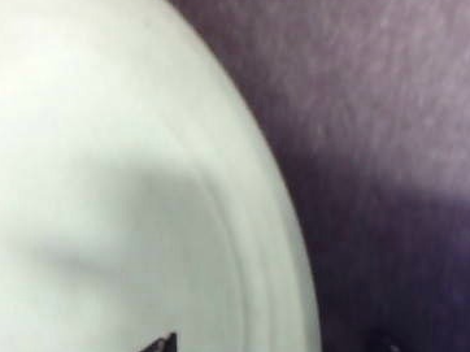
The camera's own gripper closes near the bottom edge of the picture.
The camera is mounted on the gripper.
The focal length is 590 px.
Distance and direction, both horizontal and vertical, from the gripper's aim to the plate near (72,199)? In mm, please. left 54mm / up 25mm
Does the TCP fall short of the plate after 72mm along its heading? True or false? false
